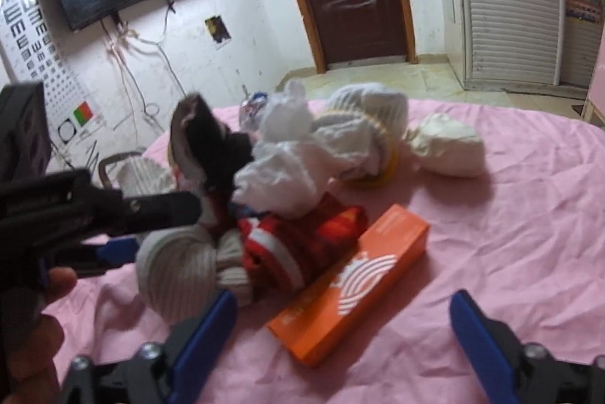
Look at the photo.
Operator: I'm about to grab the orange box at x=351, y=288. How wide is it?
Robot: 2.7 centimeters
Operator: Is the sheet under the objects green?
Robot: No, the sheet under the objects is pink.
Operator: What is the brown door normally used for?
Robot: Entering or leaving the room
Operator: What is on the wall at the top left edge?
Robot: An eye test chart
